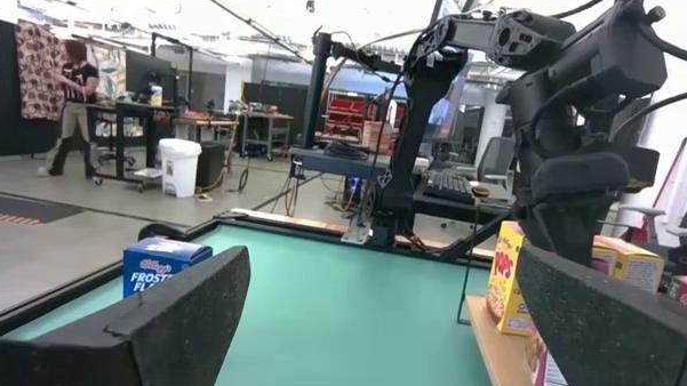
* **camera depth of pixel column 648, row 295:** 0.07 m.
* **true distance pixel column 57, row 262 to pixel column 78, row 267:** 0.20 m.
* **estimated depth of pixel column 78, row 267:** 2.54 m.
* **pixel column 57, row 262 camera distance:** 2.60 m.
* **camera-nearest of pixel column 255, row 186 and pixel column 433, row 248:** Pixel column 433, row 248.
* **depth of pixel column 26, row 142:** 5.33 m.
